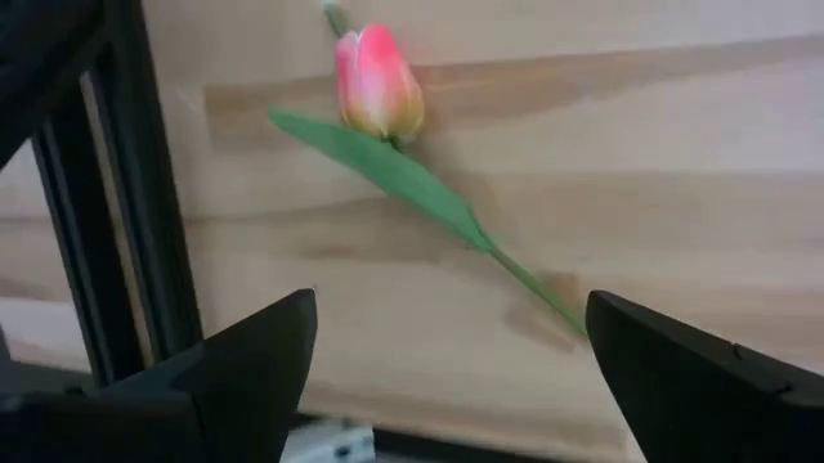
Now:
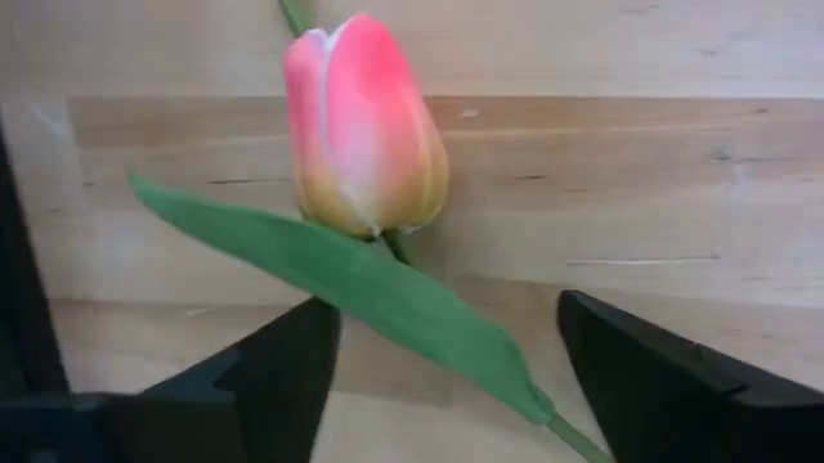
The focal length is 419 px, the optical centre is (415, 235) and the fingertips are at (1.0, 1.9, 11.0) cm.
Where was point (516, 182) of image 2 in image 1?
[469, 113]
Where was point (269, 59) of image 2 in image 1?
[321, 52]
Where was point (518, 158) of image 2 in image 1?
[468, 99]
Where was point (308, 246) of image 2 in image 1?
[348, 141]
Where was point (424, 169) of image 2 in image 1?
[408, 99]
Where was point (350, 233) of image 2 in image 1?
[371, 135]
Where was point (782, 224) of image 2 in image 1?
[613, 123]
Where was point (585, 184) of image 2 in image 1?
[506, 111]
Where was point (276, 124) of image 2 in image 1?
[327, 90]
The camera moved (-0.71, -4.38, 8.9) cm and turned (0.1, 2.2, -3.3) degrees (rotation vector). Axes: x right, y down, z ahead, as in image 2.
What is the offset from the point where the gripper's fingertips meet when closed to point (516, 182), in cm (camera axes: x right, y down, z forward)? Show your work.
Same point in image 1: (469, 113)
Lens distortion: small
Corrected for the turn = (469, 113) rotated by (-0.1, -2.2, 3.3) degrees = (460, 117)
Parallax in y = 117 - 182 = -65 px
Pixels from centre = 117 - 235 = -118 px
Depth = (focal length * move down - pixels from centre * move ahead) / parallax = (419 * (-4.38) - (-118) * 8.9) / (-65) = (-1835.22 - (-1050.2)) / (-65) = -785.02 / (-65) = 12.1 cm
Right of the camera = (x - centre x) * depth / focal length = (516 - 415) * 12.1 / 419 = 2.9 cm
Down from the camera = (y - centre y) * depth / focal length = (182 - 235) * 12.1 / 419 = -1.5 cm
Offset = (right, down, depth) - fingertips = (2.9, -1.5, 12.1) - (1.0, 1.9, 11.0) = (1.9, -3.4, 1.1) cm
Is that point where the fingertips would close? no
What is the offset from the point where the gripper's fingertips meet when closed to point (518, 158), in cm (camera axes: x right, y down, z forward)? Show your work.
Same point in image 1: (468, 99)
Lens distortion: small
Corrected for the turn = (468, 99) rotated by (-0.1, -2.2, 3.3) degrees = (459, 103)
Parallax in x = 459 - 518 = -59 px
Pixels from centre = 459 - 415 = 44 px
Depth = (focal length * move right - pixels from centre * move ahead) / parallax = (419 * (-0.71) - 44 * 8.9) / (-59) = (-297.49 - 391.6) / (-59) = -689.09 / (-59) = 11.7 cm
Right of the camera = (x - centre x) * depth / focal length = (518 - 415) * 11.7 / 419 = 2.9 cm
Down from the camera = (y - centre y) * depth / focal length = (158 - 235) * 11.7 / 419 = -2.2 cm
Offset = (right, down, depth) - fingertips = (2.9, -2.2, 11.7) - (1.0, 1.9, 11.0) = (1.9, -4.1, 0.7) cm
Is that point where the fingertips would close? no
